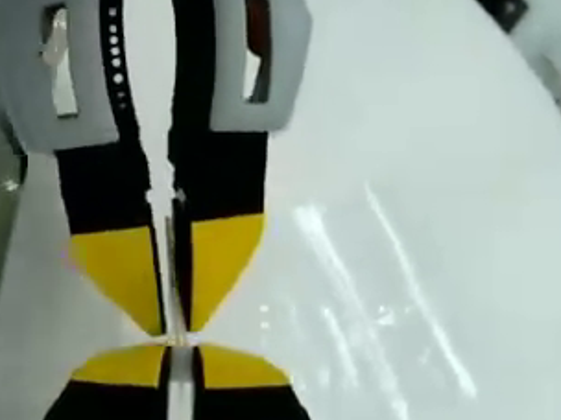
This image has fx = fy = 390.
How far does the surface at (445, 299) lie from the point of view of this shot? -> 26.2 centimetres.
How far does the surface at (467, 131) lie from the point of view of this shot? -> 42.7 centimetres.
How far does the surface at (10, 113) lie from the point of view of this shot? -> 7.2 centimetres.
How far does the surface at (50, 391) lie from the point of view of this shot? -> 12.4 centimetres.
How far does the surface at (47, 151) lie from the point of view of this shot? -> 7.9 centimetres.
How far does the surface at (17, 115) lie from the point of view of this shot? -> 7.3 centimetres.
